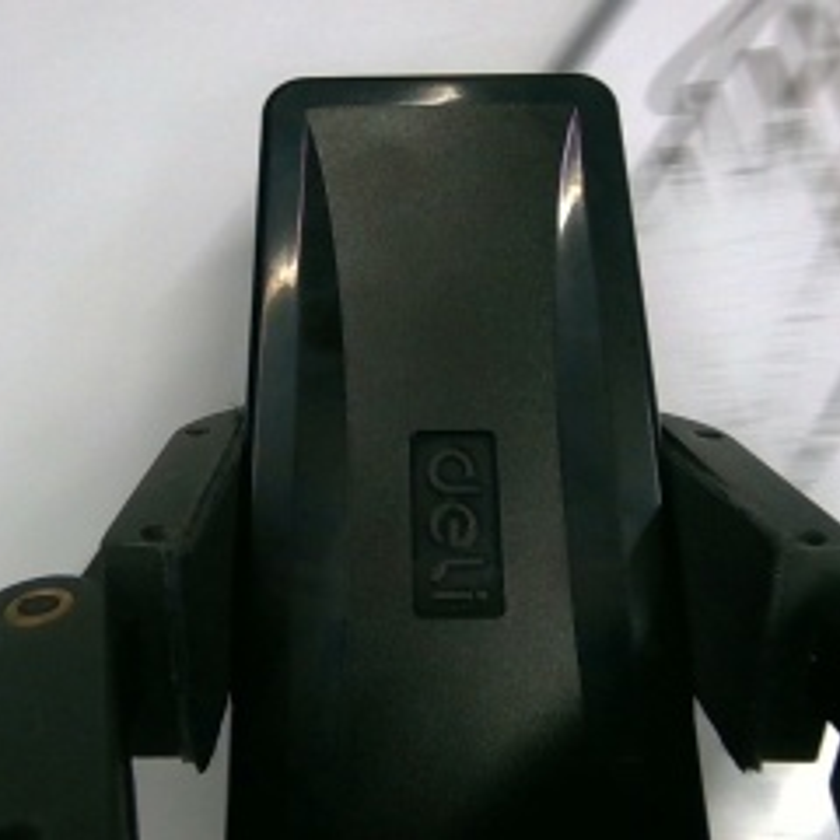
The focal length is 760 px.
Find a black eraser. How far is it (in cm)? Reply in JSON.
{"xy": [449, 435], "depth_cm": 8.1}
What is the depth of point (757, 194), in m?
0.131
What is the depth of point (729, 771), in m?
0.096
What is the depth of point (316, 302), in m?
0.086
